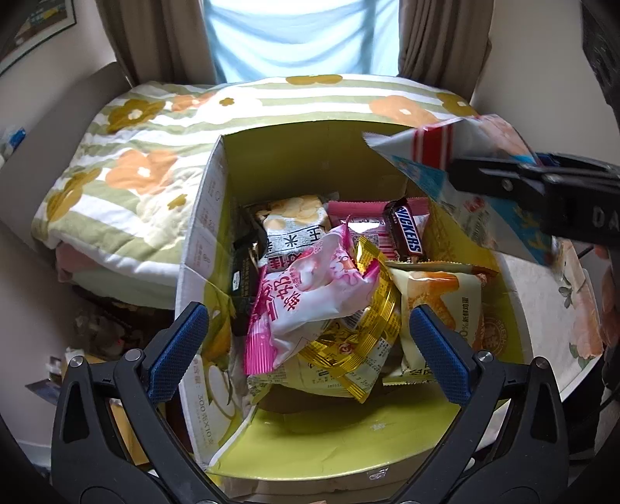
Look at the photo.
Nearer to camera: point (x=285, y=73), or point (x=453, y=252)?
Point (x=453, y=252).
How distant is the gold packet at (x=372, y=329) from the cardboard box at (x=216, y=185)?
193mm.
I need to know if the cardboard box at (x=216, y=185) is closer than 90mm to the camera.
Nope.
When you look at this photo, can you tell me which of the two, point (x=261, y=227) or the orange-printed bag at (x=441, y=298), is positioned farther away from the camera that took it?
Point (x=261, y=227).
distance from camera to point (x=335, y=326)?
164mm.
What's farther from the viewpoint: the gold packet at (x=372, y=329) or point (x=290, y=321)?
The gold packet at (x=372, y=329).
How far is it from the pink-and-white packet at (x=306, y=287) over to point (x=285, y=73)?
1483mm.
